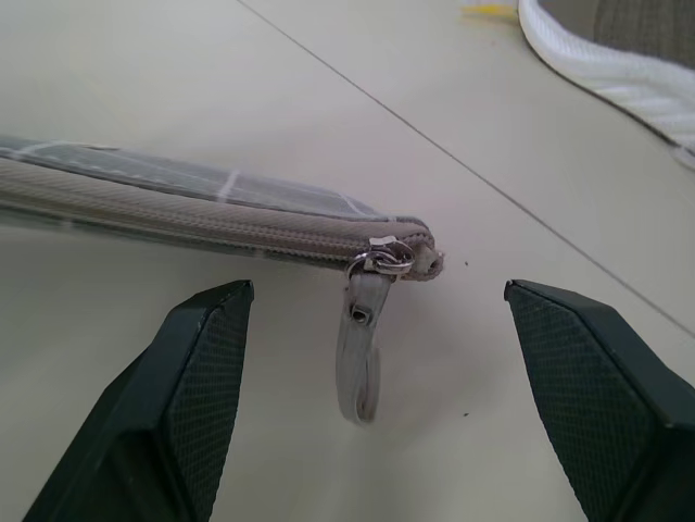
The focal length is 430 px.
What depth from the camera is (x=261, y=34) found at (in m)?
0.313

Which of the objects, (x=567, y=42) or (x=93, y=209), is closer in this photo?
(x=93, y=209)

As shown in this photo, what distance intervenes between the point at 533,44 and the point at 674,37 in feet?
0.304

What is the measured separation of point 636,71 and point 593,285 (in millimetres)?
167

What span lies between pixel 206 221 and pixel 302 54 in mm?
248

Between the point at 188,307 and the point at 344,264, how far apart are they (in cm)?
3.3

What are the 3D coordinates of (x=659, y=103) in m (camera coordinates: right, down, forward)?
(0.201, -0.099, 0.269)

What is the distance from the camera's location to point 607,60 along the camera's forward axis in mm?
283

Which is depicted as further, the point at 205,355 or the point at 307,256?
the point at 307,256

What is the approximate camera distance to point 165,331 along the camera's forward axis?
0.231 feet

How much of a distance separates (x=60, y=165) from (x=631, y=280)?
23.3 cm

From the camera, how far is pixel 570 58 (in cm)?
30.0

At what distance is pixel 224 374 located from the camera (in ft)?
0.257

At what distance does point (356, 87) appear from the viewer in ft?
0.941

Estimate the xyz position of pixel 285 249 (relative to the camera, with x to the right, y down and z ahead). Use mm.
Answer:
(-12, -2, 93)

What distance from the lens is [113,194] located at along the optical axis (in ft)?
0.298

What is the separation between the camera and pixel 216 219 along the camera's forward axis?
9.4cm

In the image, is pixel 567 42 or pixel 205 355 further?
pixel 567 42

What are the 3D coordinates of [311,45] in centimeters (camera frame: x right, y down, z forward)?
(-2.3, -15.6, 31.1)

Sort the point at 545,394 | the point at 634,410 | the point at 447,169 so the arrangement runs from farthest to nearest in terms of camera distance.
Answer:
the point at 447,169 > the point at 545,394 > the point at 634,410

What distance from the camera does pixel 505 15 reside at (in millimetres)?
364

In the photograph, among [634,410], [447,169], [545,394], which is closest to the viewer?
[634,410]
